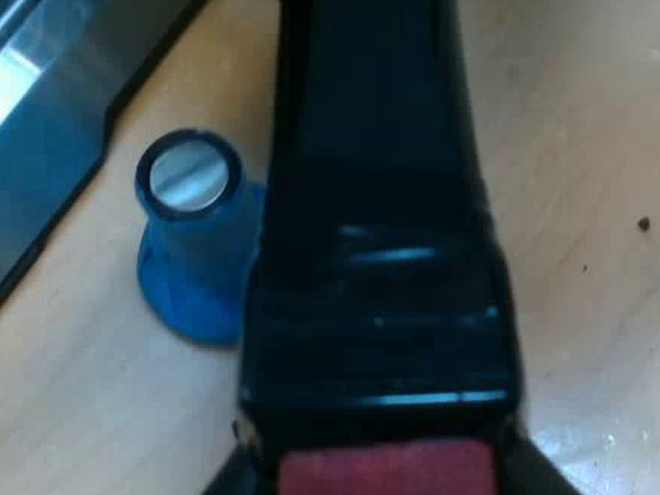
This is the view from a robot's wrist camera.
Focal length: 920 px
Estimate depth: pixel (462, 480).
Answer:
7.7 centimeters
How much is the distance from pixel (592, 52) to pixel (448, 182)?
Answer:
22.5 centimeters
Quick check: how far is pixel (220, 62) from pixel (218, 37)?
Answer:
1.0 centimeters
How far is pixel (592, 52) from me, looking through this camera?
Answer:
29.8 centimeters
Camera distance of pixel (448, 182)?
Answer:
9.3 centimeters
Find the distance between pixel (220, 62) and the camera.
Answer:
30.2 centimeters
